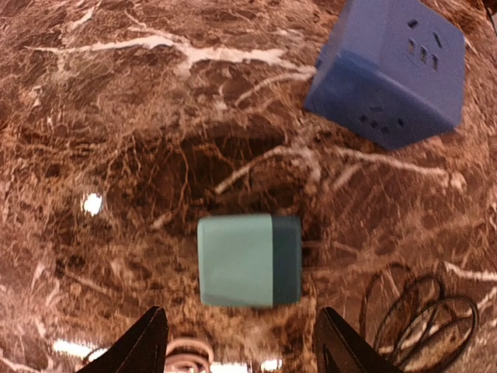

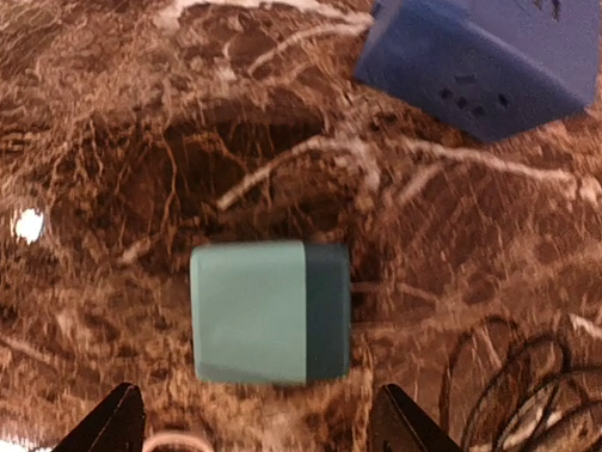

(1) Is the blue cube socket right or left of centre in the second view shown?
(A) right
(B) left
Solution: A
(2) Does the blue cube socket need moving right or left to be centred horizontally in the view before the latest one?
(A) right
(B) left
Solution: B
